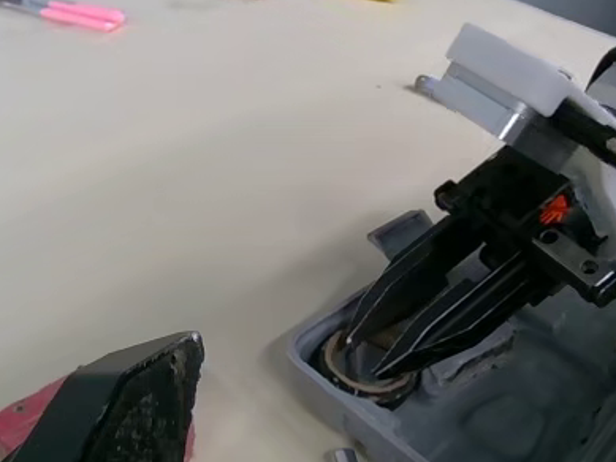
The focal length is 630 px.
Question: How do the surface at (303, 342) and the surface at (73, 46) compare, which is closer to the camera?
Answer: surface at (303, 342)

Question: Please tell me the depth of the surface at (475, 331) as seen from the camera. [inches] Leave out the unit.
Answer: 9.1

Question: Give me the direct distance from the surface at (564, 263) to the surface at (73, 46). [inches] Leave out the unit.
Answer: 17.1

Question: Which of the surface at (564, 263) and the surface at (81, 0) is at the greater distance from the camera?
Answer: surface at (81, 0)

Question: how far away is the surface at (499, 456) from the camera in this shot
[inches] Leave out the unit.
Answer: 8.7

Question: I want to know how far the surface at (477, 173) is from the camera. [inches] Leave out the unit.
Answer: 9.6

